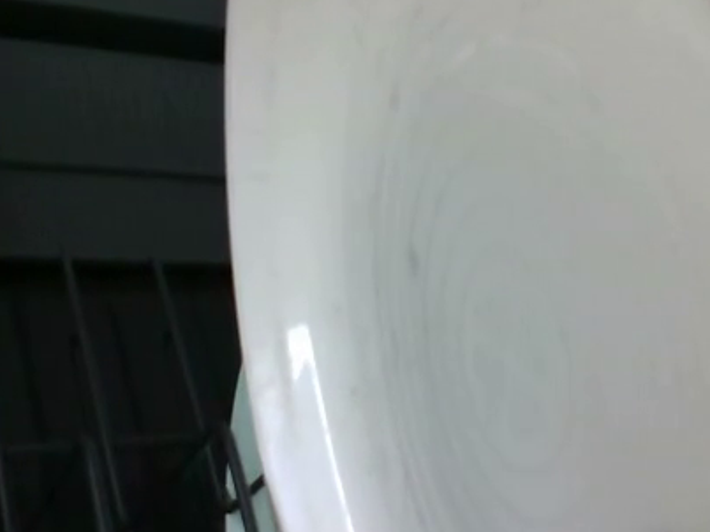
3D distance between the point at (162, 347) and the point at (145, 13) = 15 cm.
front-most of the point at (145, 13), the point at (184, 367) = The point at (184, 367).
straight-line distance the point at (173, 372) to the point at (229, 265) = 4 cm.
the point at (229, 265) camera distance = 34 cm.
the point at (29, 222) / the point at (94, 87) distance = 7 cm.
depth order the point at (162, 347) vs the point at (94, 87) - farther = The point at (94, 87).
lens-to-point at (29, 222) distance = 33 cm.
distance camera to the point at (173, 372) = 31 cm.
